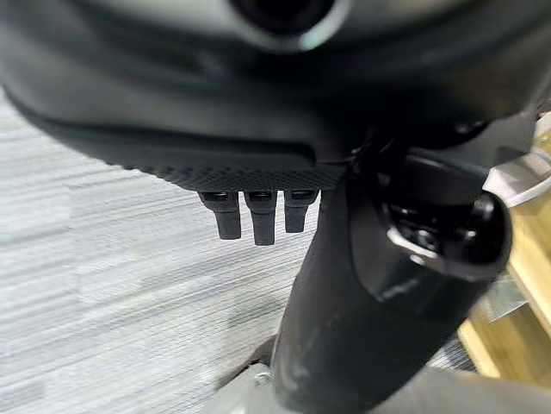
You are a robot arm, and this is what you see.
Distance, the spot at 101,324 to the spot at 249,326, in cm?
Approx. 27.1 centimeters.

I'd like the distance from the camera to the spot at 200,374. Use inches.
Approx. 19.2 inches.

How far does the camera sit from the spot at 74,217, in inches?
Approx. 20.8 inches.

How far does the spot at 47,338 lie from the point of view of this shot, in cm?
Approx. 46.0 centimeters.

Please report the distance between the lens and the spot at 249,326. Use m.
Approx. 0.532 meters.

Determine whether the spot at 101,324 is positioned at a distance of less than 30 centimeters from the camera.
No.

